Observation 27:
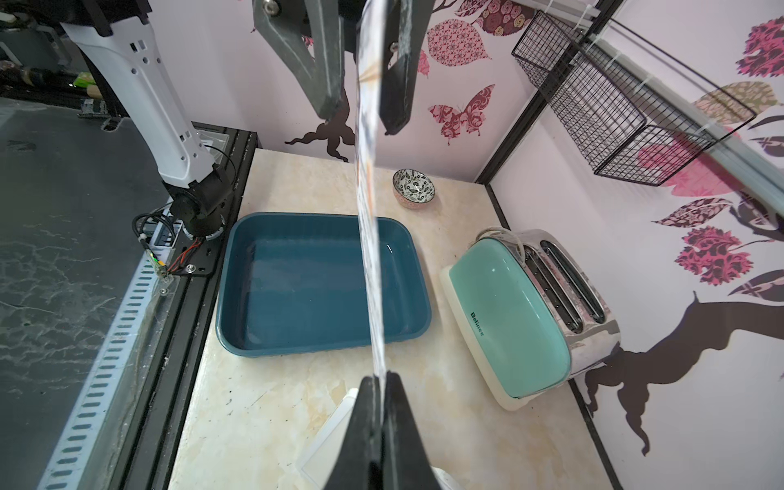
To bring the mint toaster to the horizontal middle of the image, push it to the left.
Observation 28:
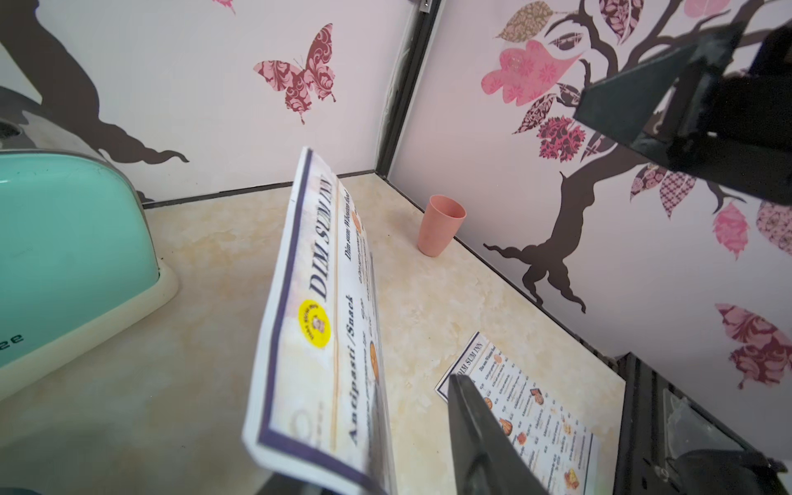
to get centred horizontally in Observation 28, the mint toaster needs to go right.
